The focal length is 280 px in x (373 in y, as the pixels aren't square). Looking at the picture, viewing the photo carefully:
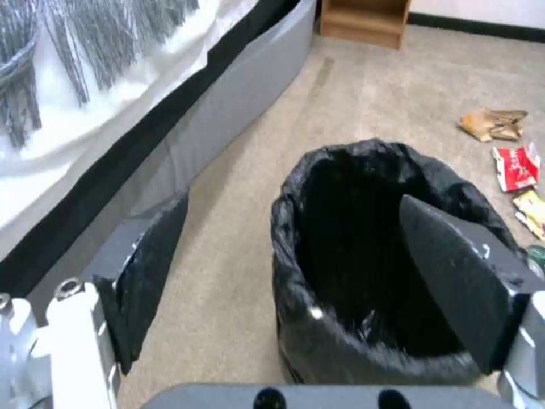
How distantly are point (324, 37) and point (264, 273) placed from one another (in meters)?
1.125

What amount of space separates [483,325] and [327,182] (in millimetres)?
319

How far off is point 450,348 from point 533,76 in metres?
1.300

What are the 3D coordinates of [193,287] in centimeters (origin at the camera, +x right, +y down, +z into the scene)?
(-16.5, 13.1, 58.2)

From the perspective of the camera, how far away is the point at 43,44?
0.265 m

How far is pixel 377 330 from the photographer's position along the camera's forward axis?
0.520 m

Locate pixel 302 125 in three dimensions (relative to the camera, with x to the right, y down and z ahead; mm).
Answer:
(103, -198, 936)

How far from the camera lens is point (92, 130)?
1.073 feet

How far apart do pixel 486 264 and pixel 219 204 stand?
2.187 ft

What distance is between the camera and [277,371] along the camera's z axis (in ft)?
1.593

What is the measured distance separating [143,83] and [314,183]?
0.263 meters

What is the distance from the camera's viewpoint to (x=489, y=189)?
2.502 ft

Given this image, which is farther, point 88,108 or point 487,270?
point 88,108

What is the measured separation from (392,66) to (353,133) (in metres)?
0.486

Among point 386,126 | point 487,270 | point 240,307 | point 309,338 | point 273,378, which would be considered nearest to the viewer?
point 487,270

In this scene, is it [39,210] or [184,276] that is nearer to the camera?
[39,210]

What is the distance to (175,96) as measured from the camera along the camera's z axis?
1.764 ft

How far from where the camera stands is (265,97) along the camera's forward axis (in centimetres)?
95.7

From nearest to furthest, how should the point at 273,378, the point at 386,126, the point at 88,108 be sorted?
1. the point at 88,108
2. the point at 273,378
3. the point at 386,126

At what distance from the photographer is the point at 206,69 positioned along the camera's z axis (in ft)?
2.087

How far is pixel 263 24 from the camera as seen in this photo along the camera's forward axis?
2.941 ft

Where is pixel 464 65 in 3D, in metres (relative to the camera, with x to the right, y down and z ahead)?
(0.858, -0.462, 1.221)

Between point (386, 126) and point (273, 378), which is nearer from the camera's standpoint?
point (273, 378)
